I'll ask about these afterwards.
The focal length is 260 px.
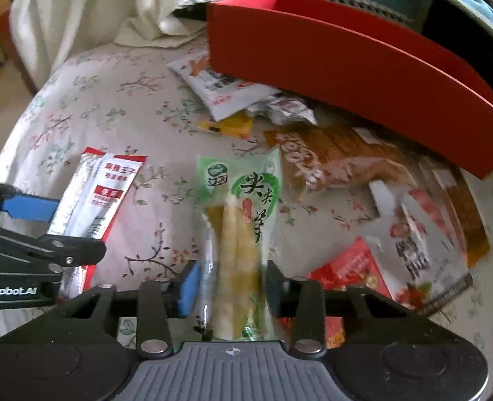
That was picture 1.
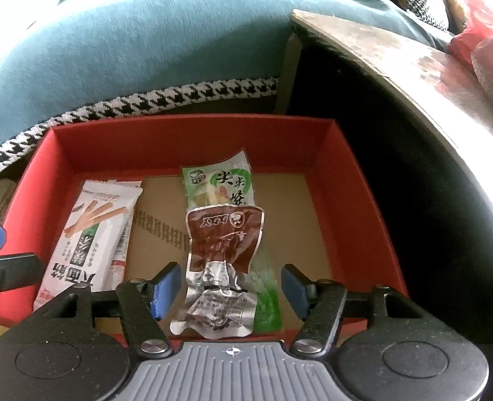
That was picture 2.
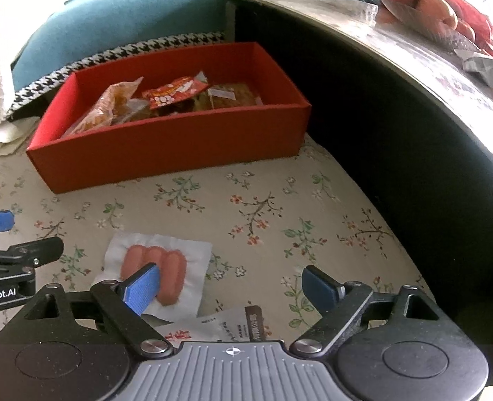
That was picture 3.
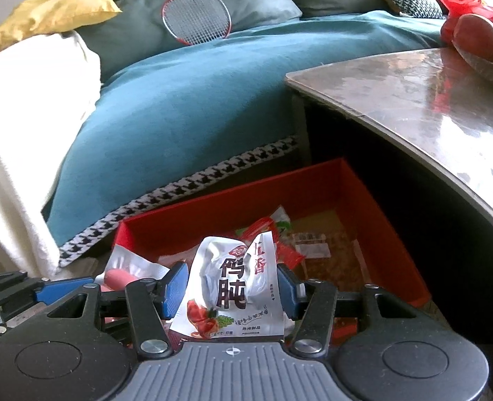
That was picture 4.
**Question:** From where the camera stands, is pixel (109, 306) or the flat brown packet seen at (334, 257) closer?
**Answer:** Looking at pixel (109, 306) and the flat brown packet seen at (334, 257), the camera sits closer to pixel (109, 306).

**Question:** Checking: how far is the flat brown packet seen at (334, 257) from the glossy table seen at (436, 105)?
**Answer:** The segment joining the flat brown packet seen at (334, 257) and the glossy table seen at (436, 105) has a length of 192 mm.

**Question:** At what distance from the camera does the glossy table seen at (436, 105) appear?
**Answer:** From the look of it, the glossy table seen at (436, 105) is 198 mm from the camera.

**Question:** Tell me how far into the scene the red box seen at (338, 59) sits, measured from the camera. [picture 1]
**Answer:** The distance from the camera to the red box seen at (338, 59) is 184 mm.

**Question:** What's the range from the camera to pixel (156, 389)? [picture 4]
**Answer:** The distance between the lens and pixel (156, 389) is 40 mm.

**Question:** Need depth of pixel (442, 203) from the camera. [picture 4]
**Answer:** From the look of it, pixel (442, 203) is 157 mm from the camera.

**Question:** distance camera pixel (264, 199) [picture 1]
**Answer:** From where the picture was taken, pixel (264, 199) is about 148 mm away.

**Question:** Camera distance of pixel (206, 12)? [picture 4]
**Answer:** Pixel (206, 12) lies at roughly 647 mm from the camera.

